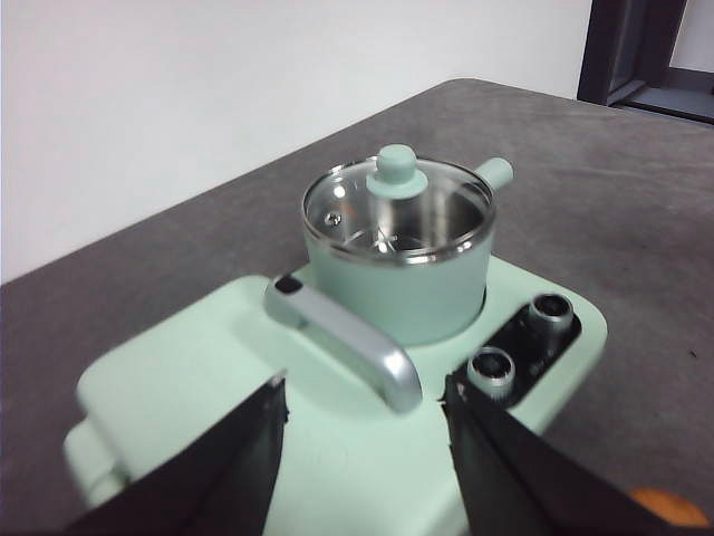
In camera coordinates, point 222,442 has a depth of 89 mm.
In camera coordinates, point 598,480 has a depth of 77 mm.
In camera coordinates, the flat griddle lid at 224,391 has a depth of 341 mm.
